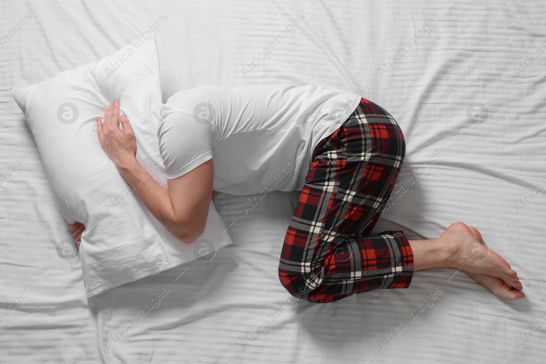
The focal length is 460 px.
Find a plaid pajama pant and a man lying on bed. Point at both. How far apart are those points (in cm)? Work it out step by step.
Plaid pajama pant: pixel (347, 213), depth ~ 135.8 cm
Man lying on bed: pixel (307, 163), depth ~ 142.5 cm
Difference in the image plane ~ 18.8 cm
Depth difference = 142.5 - 135.8 = 6.7 cm
Straight-line distance = sqrt(difference in the image plane**2 + depth difference**2) = sqrt(18.8**2 + 6.7**2) = 20.0 cm
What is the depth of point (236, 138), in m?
1.317
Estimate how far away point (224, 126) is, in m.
1.286
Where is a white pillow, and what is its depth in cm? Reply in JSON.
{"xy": [99, 179], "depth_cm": 133.2}
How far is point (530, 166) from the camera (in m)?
1.513
